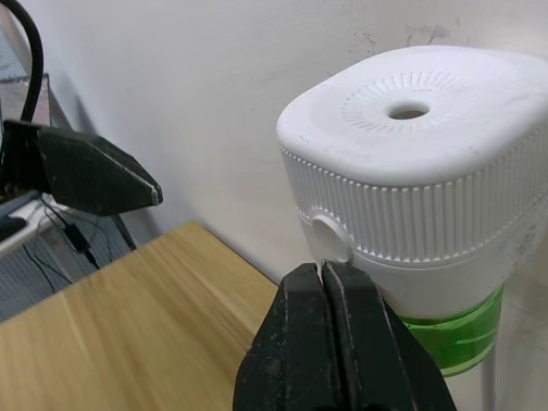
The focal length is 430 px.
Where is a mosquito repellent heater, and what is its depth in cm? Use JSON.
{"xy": [419, 153], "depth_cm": 7.5}
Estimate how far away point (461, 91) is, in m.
0.09
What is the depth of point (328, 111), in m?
0.10
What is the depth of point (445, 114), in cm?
8.4
